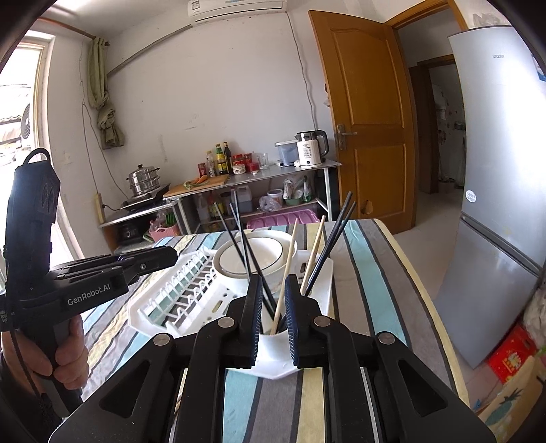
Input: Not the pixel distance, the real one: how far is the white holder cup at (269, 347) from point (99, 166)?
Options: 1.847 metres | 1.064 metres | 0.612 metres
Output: 1.847 metres
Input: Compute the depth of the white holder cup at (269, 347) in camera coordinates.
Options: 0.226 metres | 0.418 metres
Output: 0.226 metres
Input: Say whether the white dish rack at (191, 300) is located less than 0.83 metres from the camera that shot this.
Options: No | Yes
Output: Yes
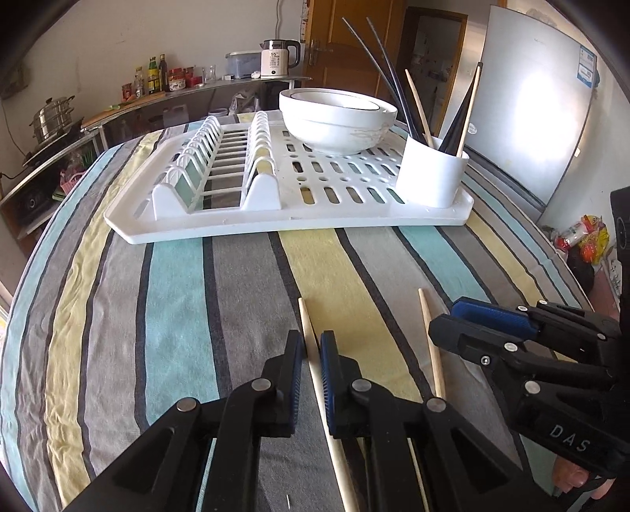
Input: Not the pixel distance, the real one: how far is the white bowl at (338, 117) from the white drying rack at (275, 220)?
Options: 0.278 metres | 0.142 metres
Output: 0.142 metres
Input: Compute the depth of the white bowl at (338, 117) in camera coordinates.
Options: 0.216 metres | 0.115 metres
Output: 0.216 metres
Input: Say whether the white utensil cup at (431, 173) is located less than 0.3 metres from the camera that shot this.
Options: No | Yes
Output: Yes
